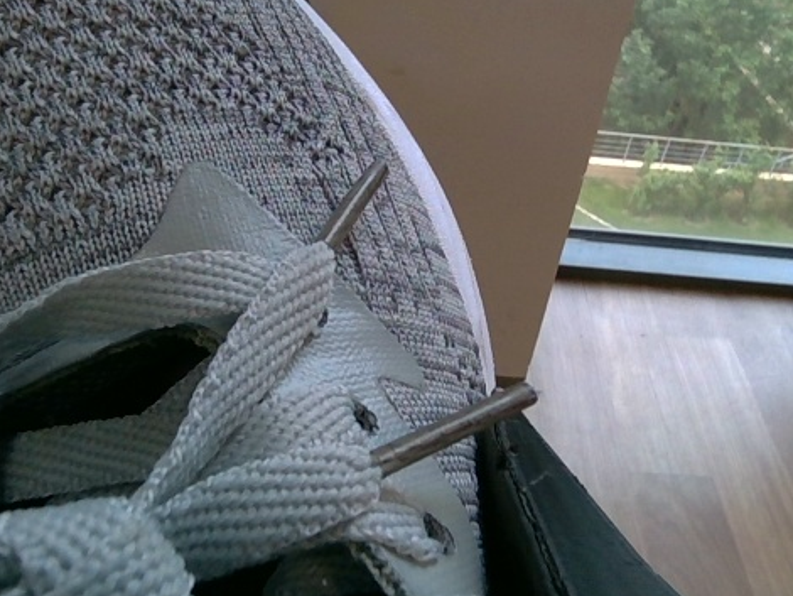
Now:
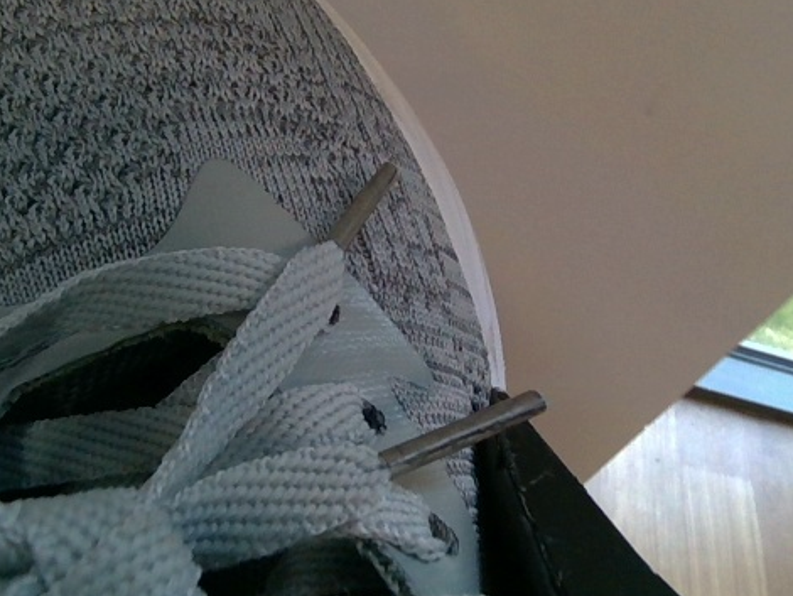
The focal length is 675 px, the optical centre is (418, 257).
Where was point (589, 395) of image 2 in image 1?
[530, 151]
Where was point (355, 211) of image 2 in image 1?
moved
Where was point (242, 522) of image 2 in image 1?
moved
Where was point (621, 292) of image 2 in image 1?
[521, 23]
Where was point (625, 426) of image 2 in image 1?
[566, 180]
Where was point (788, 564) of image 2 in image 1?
[777, 394]
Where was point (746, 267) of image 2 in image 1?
out of view
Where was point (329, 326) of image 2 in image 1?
moved
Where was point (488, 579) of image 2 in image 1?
on the gripper
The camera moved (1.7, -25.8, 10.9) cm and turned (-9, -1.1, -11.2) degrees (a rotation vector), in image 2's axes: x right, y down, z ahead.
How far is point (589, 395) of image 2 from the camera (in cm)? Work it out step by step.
Match in image 1: (530, 151)
Lens distortion: small
Without the rotation = (530, 151) rotated by (9, 1.1, 11.2) degrees = (577, 65)
Disparity in y = 65 − 395 = -330 px
Pixels from centre = 65 − 257 = -192 px
Depth = (focal length × move down − pixels from centre × move ahead) ÷ disparity = (675 × (-25.8) − (-192) × 10.9) ÷ (-330) = (-17415 − (-2092.8)) ÷ (-330) = -15322.2 ÷ (-330) = 46.4 cm
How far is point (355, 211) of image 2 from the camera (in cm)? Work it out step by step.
Match in image 1: it moved, so can't triangulate
Estimated depth ≈ 9.0 cm
